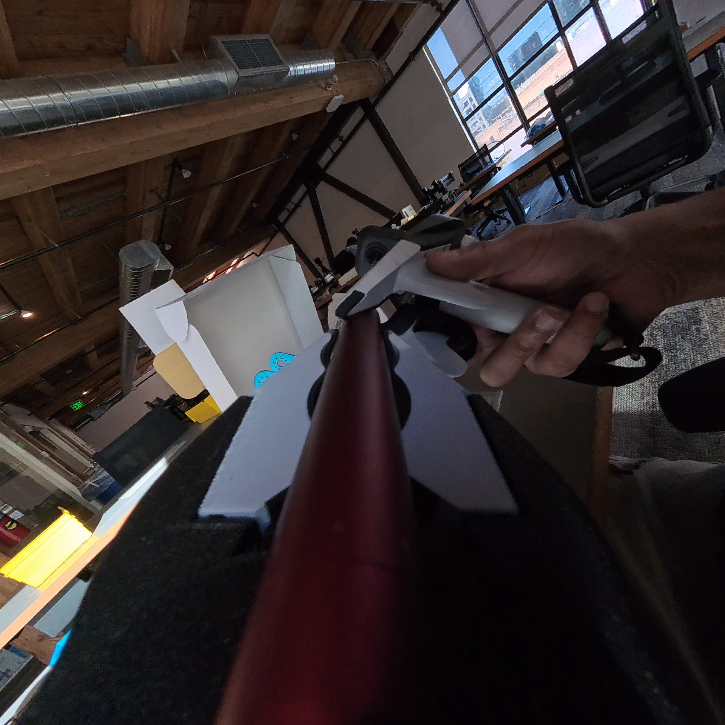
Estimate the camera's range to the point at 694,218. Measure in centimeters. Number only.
17
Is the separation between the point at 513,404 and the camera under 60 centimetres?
yes
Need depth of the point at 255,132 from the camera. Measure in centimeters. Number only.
473
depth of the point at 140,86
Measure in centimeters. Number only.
226
